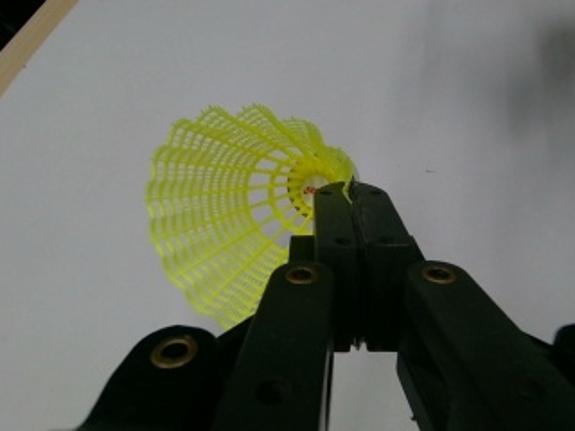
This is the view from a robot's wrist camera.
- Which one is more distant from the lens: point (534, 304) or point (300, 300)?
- Point (534, 304).
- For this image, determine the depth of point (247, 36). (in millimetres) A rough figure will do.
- 342 mm.
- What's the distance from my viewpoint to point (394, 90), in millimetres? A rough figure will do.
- 274 mm.
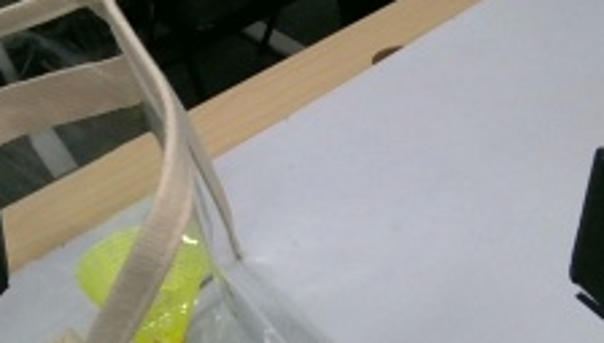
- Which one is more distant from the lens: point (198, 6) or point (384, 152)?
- Point (198, 6).
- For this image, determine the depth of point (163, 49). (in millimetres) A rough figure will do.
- 1295 mm.
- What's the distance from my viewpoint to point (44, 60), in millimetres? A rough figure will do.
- 247 mm.
